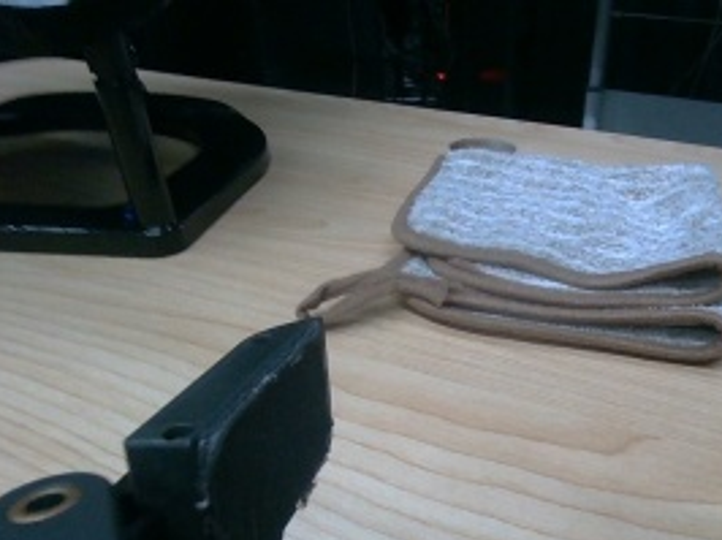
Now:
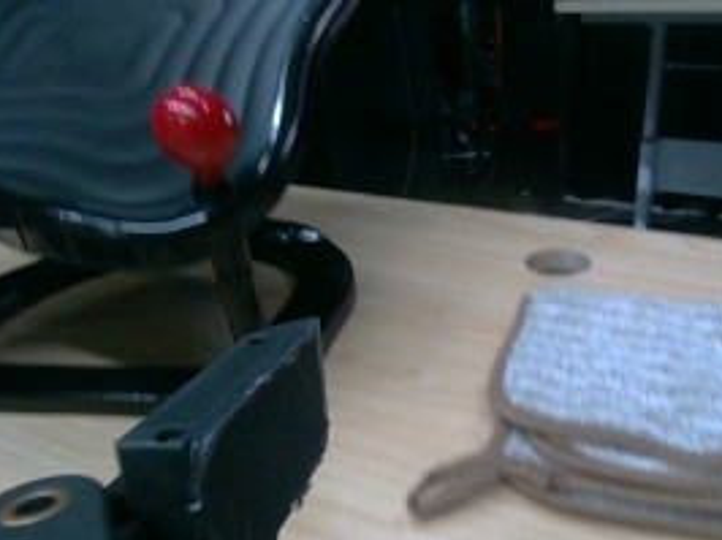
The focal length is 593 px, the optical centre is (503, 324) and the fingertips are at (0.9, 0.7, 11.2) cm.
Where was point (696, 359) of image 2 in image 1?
[607, 207]
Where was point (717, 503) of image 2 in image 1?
[614, 313]
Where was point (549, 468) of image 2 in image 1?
[447, 284]
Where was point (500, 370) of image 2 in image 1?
[407, 209]
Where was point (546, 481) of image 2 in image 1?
[443, 297]
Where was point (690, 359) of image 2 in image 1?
[601, 207]
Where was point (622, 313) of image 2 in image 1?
[538, 169]
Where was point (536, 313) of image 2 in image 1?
[449, 166]
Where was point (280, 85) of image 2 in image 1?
out of view
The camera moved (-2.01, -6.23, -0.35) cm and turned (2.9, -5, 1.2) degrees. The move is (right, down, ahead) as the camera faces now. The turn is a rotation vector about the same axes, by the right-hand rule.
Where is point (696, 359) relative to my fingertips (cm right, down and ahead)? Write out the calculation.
In image 1: (607, 207)
Lens distortion: small
With the camera's turn undone = (607, 207) rotated by (-2.9, 5, -1.2) degrees = (658, 233)
Parallax in y = 233 − 359 = -126 px
Pixels from centre = 233 − 324 = -91 px
Depth = (focal length × move down − pixels from centre × move ahead) ÷ parallax = (593 × (-6.23) − (-91) × (-0.35)) ÷ (-126) = (-3694.39 − 31.85) ÷ (-126) = -3726.24 ÷ (-126) = 29.6 cm
Right of the camera = (x − centre x) × depth ÷ focal length = (696 − 503) × 29.6 ÷ 593 = 9.6 cm
Down from the camera = (y − centre y) × depth ÷ focal length = (359 − 324) × 29.6 ÷ 593 = 1.7 cm
Offset = (right, down, depth) − fingertips = (9.6, 1.7, 29.6) − (0.9, 0.7, 11.2) = (8.7, 1.0, 18.4) cm
Would closing now pinch that exact spot? no
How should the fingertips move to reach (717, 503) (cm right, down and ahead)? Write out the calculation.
In image 1: (614, 313)
Lens distortion: small
With the camera's turn undone = (614, 313) rotated by (-2.9, 5, -1.2) degrees = (669, 340)
Parallax in y = 340 − 503 = -163 px
Pixels from centre = 340 − 324 = 16 px
Depth = (focal length × move down − pixels from centre × move ahead) ÷ parallax = (593 × (-6.23) − 16 × (-0.35)) ÷ (-163) = (-3694.39 − (-5.6)) ÷ (-163) = -3688.79 ÷ (-163) = 22.6 cm
Right of the camera = (x − centre x) × depth ÷ focal length = (717 − 503) × 22.6 ÷ 593 = 8.2 cm
Down from the camera = (y − centre y) × depth ÷ focal length = (503 − 324) × 22.6 ÷ 593 = 6.8 cm
Offset = (right, down, depth) − fingertips = (8.2, 6.8, 22.6) − (0.9, 0.7, 11.2) = (7.3, 6.1, 11.4) cm
Would closing now pinch that exact spot? no
